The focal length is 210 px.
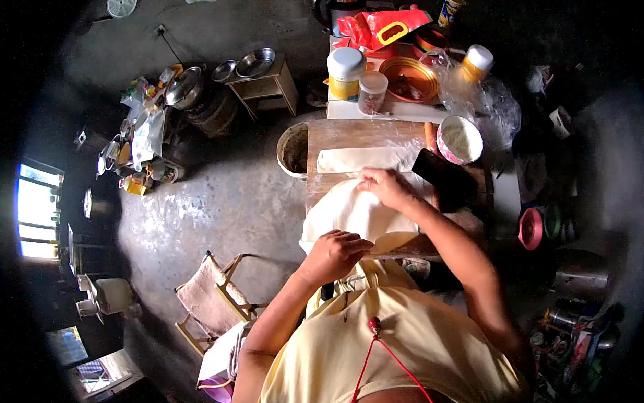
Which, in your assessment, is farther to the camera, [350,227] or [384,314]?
[350,227]

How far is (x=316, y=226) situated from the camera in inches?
20.18

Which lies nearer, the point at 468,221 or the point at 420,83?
the point at 468,221

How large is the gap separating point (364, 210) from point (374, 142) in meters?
0.192

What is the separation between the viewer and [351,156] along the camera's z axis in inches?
20.81

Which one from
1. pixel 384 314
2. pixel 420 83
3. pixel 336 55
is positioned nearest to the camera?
pixel 384 314

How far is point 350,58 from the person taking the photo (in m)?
0.436

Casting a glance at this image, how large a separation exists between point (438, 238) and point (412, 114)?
15.20 inches

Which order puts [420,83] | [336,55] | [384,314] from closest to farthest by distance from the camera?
1. [384,314]
2. [336,55]
3. [420,83]

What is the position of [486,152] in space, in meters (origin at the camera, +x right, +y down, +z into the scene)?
(0.500, -0.154, 0.486)

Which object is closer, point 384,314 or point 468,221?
point 384,314

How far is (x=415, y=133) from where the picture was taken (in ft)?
1.731

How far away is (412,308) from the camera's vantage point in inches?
9.63

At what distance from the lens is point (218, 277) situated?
3.478 ft

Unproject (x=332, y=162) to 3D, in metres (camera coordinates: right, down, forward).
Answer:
(0.027, -0.100, 0.540)

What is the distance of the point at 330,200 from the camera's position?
49.7 cm

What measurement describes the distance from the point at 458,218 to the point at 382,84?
40.3 centimetres

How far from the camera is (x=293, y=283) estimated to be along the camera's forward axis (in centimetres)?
35.3

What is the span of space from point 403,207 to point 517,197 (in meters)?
0.494

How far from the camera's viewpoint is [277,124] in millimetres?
1541

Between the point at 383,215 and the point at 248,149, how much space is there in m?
1.419

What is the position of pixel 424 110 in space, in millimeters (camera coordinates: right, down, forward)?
(306, -281, 542)

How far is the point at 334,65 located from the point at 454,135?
381 mm
